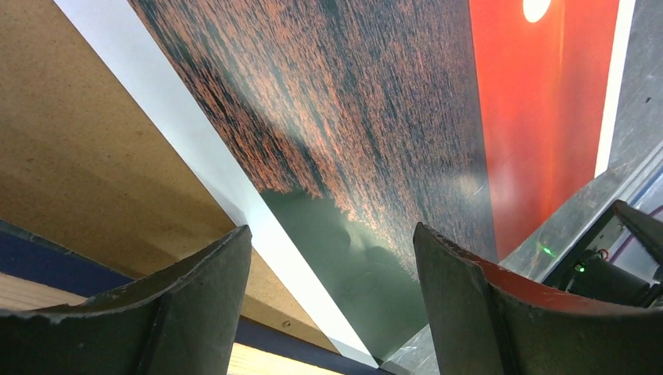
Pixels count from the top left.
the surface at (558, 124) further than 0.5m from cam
No
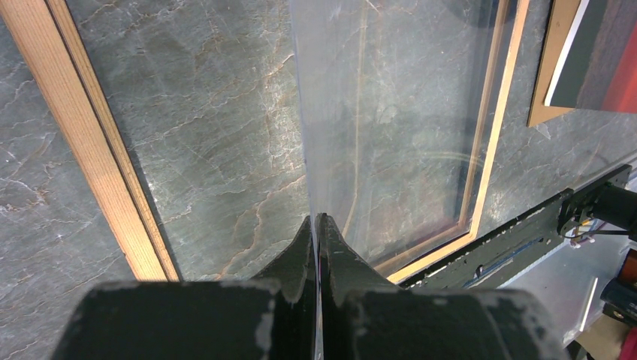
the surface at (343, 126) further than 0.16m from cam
Yes
